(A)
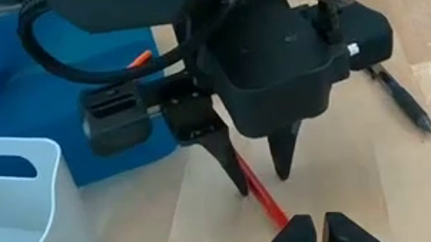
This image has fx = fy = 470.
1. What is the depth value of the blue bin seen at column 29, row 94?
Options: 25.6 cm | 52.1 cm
52.1 cm
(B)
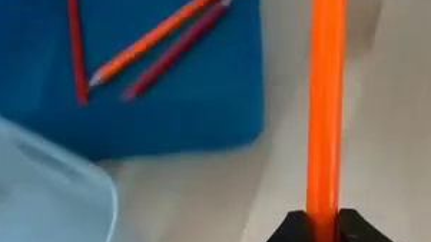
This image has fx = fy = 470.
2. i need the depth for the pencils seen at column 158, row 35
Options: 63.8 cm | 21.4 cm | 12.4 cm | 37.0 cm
37.0 cm
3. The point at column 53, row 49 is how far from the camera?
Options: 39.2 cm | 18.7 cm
39.2 cm
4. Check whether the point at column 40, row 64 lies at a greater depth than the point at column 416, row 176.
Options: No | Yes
Yes
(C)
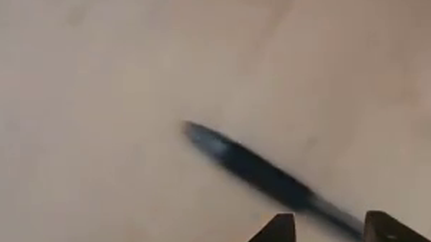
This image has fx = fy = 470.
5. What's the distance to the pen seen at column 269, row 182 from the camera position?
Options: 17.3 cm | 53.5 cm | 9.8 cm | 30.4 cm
17.3 cm
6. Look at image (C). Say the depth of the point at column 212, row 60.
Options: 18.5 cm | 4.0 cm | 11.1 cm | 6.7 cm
18.5 cm
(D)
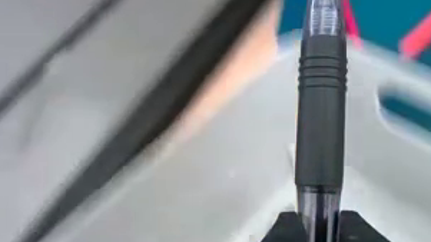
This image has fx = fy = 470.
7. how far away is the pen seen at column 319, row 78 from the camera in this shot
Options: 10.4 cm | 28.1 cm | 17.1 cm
10.4 cm
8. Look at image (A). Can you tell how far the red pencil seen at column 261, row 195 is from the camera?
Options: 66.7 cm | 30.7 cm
30.7 cm
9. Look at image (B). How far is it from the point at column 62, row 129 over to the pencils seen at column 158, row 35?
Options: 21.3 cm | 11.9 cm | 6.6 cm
11.9 cm
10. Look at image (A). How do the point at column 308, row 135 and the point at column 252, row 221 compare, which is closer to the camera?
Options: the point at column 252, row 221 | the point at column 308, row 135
the point at column 252, row 221
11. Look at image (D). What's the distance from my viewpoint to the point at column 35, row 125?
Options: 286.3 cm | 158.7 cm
158.7 cm
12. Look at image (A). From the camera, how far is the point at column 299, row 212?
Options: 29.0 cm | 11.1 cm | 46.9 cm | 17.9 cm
29.0 cm
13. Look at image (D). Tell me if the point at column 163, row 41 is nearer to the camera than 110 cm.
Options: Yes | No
No
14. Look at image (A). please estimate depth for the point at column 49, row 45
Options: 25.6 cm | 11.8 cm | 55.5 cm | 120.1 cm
55.5 cm
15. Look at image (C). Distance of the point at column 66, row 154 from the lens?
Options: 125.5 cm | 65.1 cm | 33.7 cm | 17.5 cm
17.5 cm
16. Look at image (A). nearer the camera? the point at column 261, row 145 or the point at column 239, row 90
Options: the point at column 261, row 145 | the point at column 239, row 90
the point at column 239, row 90
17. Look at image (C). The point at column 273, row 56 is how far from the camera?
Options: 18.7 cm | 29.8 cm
18.7 cm
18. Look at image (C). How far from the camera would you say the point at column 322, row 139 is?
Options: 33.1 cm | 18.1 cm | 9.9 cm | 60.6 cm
18.1 cm
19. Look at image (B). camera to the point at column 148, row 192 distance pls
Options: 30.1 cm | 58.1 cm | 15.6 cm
30.1 cm
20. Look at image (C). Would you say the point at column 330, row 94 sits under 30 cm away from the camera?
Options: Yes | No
Yes
